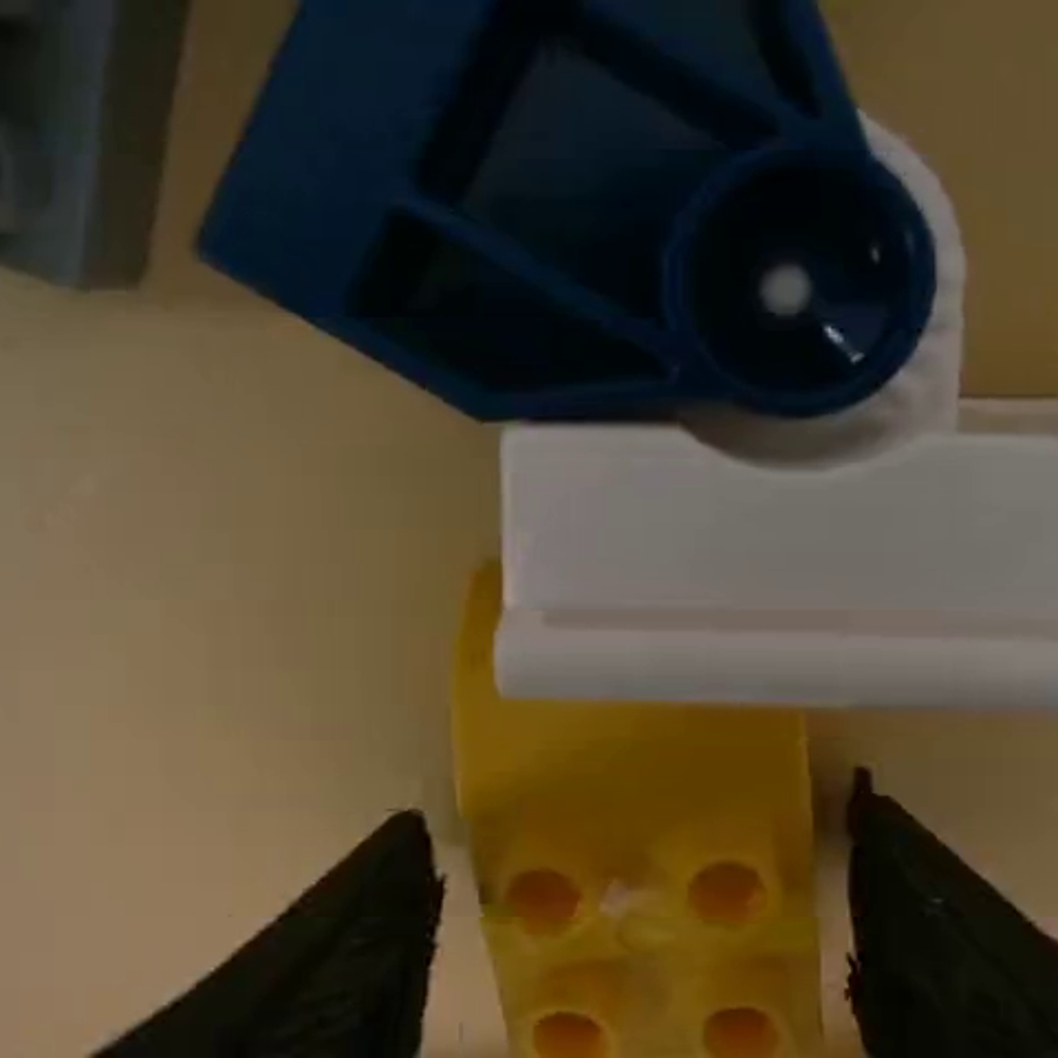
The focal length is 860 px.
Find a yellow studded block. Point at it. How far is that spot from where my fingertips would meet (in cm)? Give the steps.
Where the fingertips would meet: pixel (642, 849), depth ≈ 9.5 cm
Yellow studded block: pixel (642, 847), depth ≈ 7.7 cm
Ahead = object depth − fingertip depth = 7.7 − 9.5 = -1.8 cm
Right of the fingertips ≈ 0.0 cm
Down from the fingertips ≈ -0.7 cm
Distance = √(ahead² + right² + down²) = √((-1.8)² + 0.0² + (-0.7)²) = 1.9 cm
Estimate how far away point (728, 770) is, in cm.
7.7
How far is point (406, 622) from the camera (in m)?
0.095
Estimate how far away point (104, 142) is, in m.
0.074
